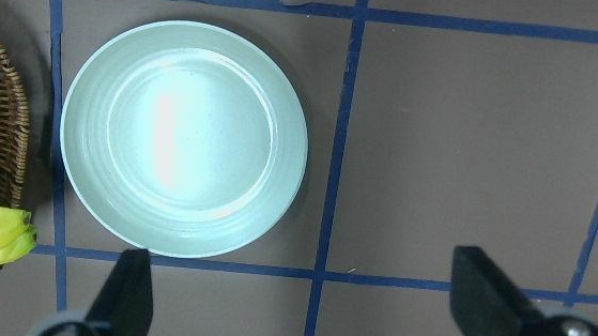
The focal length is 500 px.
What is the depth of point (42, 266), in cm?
46.5
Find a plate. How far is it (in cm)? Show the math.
Position in the image: (185, 137)
Opposite edges: (60, 139), (306, 139)
Size in the image = 306 - 60 = 246 px
Actual size ≈ 19.7 cm
Distance = focal length * actual size / size in the image = 500 * 19.7 / 246 = 40.0 cm
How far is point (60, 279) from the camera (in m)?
0.469
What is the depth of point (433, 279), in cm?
46.5
